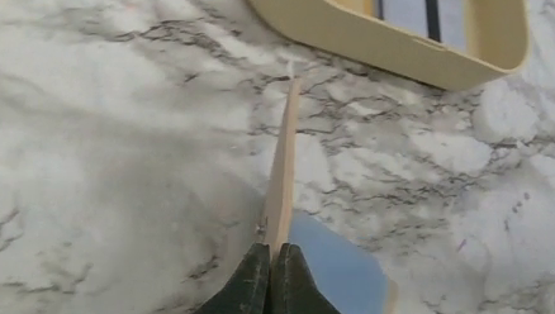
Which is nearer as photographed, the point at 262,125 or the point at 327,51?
the point at 262,125

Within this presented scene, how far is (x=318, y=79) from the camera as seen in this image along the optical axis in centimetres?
28.9

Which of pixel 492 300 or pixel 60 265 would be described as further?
pixel 492 300

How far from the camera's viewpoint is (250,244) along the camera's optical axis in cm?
24.4

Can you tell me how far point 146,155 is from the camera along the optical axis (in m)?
0.227

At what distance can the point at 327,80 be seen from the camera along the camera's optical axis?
29.3 cm

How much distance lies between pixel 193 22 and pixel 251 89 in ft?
0.132

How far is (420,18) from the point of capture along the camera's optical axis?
1.077ft

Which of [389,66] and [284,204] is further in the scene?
[389,66]

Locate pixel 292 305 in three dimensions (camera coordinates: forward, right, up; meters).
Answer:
(0.096, 0.003, -0.026)

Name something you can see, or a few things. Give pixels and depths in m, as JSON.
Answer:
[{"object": "cream tray", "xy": [368, 33], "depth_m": 0.268}]

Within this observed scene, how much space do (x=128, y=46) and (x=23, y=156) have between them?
0.210 feet

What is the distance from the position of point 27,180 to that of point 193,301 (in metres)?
0.078

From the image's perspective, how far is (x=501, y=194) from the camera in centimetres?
35.5

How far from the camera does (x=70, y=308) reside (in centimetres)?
19.7

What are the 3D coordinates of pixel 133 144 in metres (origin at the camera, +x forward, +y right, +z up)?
(0.226, -0.058, 0.005)

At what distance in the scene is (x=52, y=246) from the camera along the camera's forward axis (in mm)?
199

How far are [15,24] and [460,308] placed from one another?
0.265 meters
